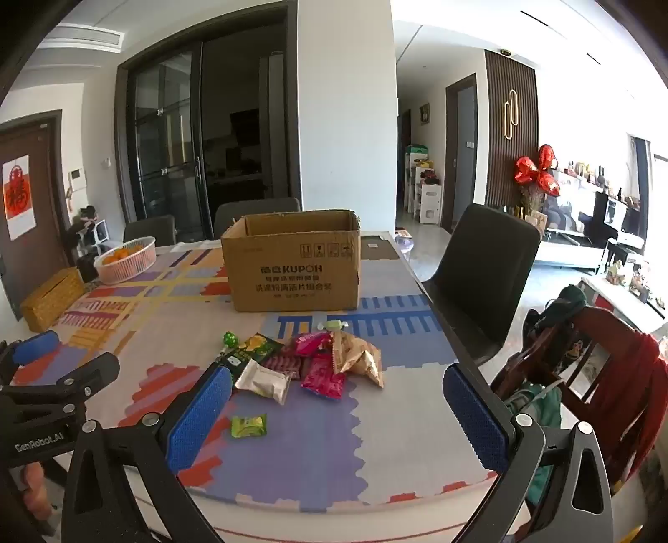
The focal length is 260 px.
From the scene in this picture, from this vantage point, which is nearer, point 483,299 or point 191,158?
point 483,299

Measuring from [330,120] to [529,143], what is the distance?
7.011 ft

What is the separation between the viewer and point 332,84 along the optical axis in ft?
3.838

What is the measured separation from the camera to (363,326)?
42.4 centimetres

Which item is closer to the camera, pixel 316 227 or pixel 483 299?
pixel 316 227

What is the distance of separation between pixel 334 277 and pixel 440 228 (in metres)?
3.484

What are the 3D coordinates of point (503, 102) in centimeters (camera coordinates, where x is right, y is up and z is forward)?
(160.9, 180.2, 161.8)

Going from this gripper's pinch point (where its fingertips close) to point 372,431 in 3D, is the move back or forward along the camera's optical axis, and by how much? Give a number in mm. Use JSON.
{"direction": "forward", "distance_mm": 125}

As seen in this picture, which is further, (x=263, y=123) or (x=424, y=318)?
(x=263, y=123)

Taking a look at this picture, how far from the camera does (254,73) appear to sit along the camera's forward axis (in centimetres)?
135.9

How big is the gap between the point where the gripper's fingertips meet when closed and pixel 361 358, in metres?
0.185

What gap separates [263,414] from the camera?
264 millimetres

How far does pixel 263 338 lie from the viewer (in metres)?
0.370

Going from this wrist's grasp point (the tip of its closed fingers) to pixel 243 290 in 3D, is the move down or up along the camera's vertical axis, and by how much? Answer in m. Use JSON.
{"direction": "up", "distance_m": 0.033}

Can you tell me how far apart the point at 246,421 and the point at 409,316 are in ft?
1.030

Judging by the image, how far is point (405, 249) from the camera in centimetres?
210.2

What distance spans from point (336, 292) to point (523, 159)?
259.5cm

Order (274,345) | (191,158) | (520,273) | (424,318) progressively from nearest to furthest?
1. (274,345)
2. (424,318)
3. (520,273)
4. (191,158)

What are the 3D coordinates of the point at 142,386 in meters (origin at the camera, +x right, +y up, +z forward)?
(-0.299, -0.150, 0.289)

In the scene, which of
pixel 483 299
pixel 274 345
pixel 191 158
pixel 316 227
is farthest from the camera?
pixel 191 158

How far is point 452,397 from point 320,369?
0.813 feet

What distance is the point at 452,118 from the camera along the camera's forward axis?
2719 millimetres

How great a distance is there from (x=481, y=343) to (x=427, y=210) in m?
3.221

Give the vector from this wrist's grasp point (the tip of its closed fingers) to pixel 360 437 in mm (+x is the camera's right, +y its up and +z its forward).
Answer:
(24, -127, 119)

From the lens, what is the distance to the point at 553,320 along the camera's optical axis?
0.391 meters

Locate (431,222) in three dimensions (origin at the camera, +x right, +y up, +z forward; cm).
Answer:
(138.3, 97.7, 356.6)

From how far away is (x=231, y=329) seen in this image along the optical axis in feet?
1.377
